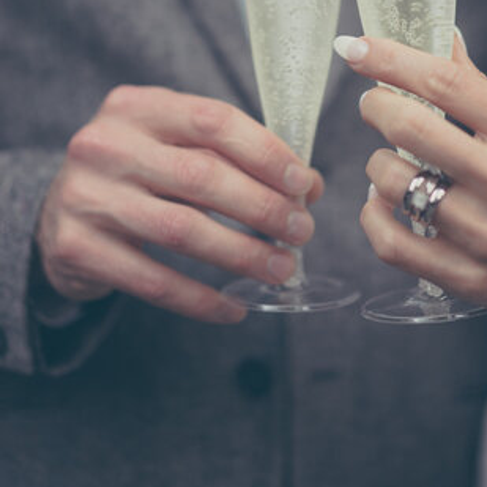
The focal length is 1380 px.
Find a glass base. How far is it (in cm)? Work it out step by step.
Pixel: (292, 295)
Opposite edges: (223, 290), (360, 293)
Size in the image = sqrt((360 - 223)^2 + (293 - 290)^2) = 137 px
Real size: about 5.8 cm
Distance = focal length * real size / size in the image = 1380 * 5.8 / 137 = 58.4 cm
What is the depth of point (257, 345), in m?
0.702
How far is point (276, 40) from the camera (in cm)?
57.3
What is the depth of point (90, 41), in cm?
71.9
